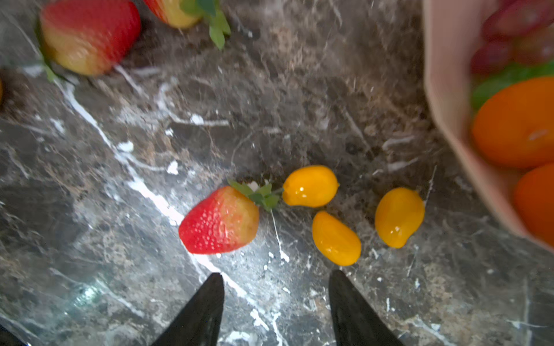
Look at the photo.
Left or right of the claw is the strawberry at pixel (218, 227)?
Left
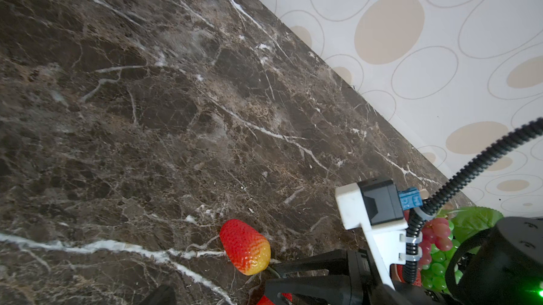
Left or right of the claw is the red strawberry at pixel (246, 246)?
Left
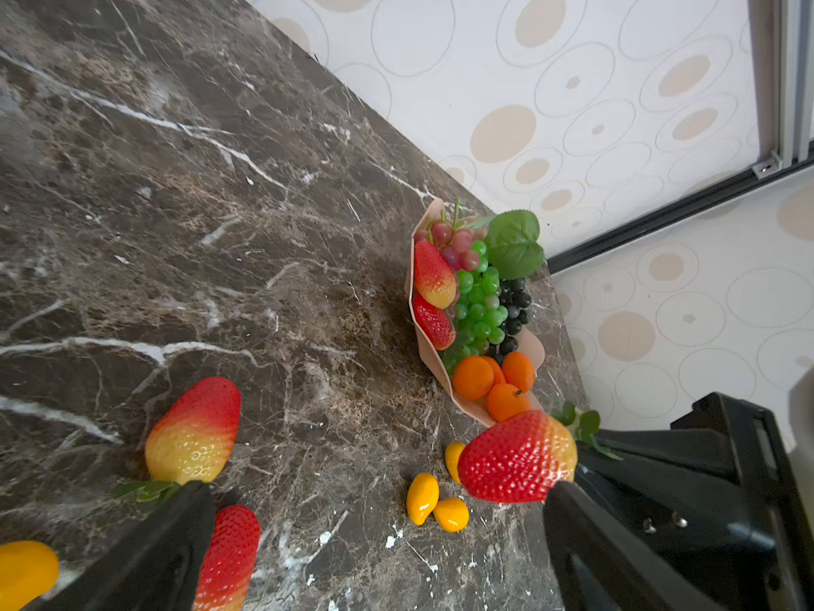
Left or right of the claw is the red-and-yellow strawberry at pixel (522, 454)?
Right
